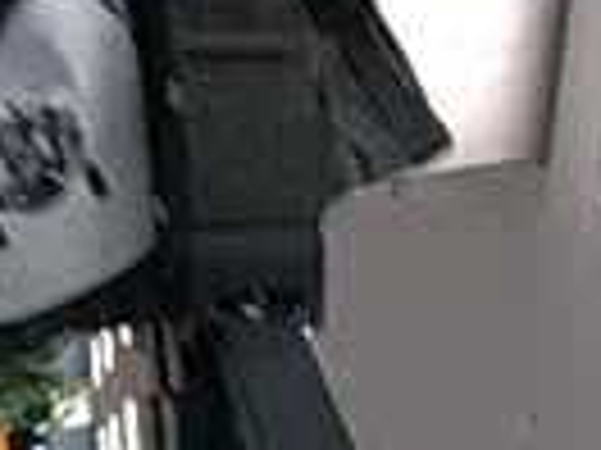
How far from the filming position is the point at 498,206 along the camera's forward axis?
335.6 centimetres

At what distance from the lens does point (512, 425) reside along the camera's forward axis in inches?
138.97

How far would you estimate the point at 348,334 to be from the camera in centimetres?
482.8

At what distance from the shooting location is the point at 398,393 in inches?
173.76

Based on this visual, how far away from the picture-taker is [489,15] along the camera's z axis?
106.67 inches

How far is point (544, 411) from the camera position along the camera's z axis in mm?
3298

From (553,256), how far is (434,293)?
85.9 cm

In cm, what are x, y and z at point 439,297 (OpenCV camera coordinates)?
(50.5, 26.5, 388.2)

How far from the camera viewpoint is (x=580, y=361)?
10.042 ft

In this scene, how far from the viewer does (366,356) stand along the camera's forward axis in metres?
4.67

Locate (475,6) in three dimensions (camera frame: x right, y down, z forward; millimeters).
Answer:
(460, -588, 2679)
